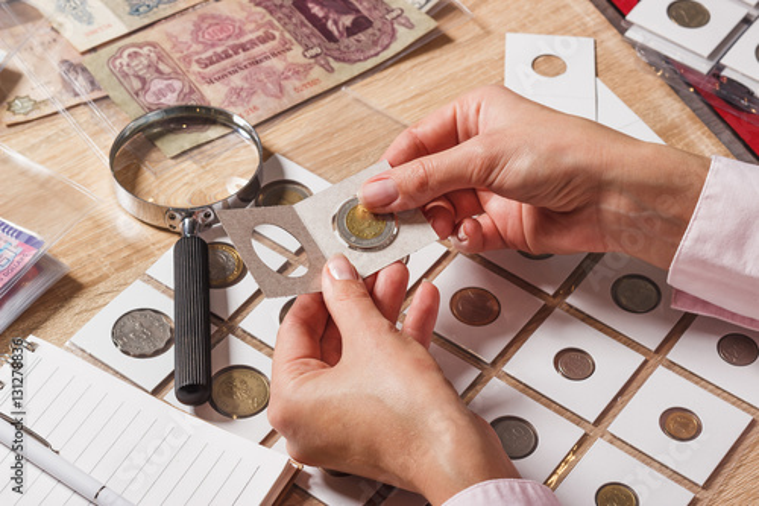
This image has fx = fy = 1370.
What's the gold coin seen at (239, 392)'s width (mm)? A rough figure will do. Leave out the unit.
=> 25
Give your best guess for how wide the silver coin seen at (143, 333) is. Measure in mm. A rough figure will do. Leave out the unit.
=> 29
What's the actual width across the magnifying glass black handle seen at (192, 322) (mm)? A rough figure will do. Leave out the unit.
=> 16
